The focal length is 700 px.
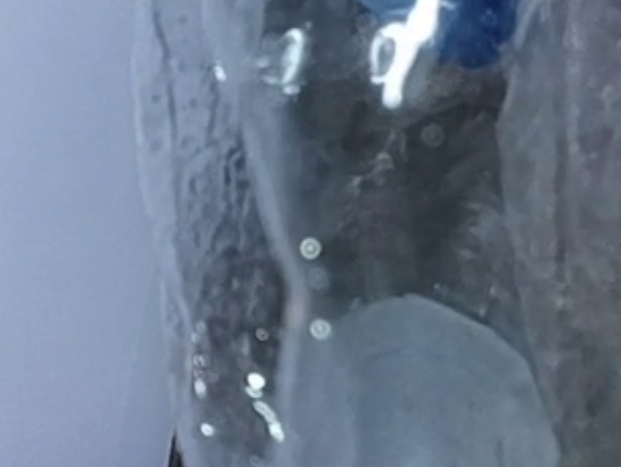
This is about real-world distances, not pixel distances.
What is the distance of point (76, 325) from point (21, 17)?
28.0 centimetres

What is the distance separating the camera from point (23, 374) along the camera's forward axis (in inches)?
23.00

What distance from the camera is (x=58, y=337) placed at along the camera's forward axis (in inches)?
23.77

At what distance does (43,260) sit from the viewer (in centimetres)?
59.6

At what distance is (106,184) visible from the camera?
2.070 ft

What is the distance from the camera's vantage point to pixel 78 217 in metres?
0.616

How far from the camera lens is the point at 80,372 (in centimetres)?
61.8

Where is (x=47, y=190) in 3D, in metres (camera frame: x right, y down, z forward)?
(-0.236, -0.036, 0.596)

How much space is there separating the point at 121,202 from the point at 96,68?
12.7cm

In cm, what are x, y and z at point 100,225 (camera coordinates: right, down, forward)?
(-19.4, -0.6, 62.9)

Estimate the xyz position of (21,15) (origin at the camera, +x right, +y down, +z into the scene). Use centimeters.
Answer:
(-26.3, -19.0, 57.2)

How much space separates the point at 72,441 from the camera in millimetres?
612

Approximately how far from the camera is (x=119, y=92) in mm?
634

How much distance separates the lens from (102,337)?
631 mm
